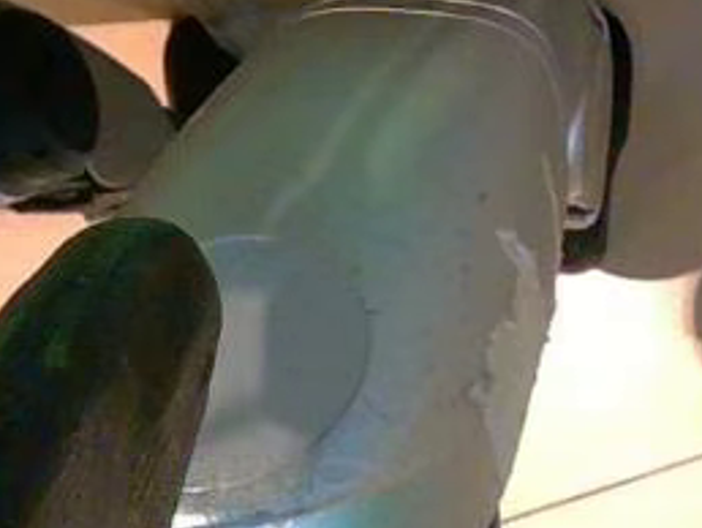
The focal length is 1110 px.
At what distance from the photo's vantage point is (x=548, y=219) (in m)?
0.251

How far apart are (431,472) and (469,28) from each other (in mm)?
122

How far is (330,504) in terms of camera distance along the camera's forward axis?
0.549 feet

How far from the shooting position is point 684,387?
0.684 meters

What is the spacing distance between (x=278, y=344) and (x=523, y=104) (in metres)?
0.111

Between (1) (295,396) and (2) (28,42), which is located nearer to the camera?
(1) (295,396)

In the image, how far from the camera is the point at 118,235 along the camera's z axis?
0.097m

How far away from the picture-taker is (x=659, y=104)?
26.37 inches

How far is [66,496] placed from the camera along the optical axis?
2.91 inches

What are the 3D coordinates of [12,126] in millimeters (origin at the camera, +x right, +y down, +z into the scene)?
(-135, -56, 461)

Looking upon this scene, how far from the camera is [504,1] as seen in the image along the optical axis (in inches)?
10.90

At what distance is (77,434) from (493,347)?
0.132 meters

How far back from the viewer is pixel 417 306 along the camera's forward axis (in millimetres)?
186

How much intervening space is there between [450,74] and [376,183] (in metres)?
0.054

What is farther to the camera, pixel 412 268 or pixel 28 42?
pixel 28 42

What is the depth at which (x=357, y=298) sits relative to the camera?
17.9 centimetres

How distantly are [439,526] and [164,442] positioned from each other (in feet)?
0.322

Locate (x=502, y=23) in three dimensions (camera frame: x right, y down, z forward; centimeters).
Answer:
(3.7, -5.9, 26.8)

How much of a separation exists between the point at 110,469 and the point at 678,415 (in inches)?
25.67

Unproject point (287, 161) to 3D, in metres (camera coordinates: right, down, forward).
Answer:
(-0.011, -0.018, 0.197)
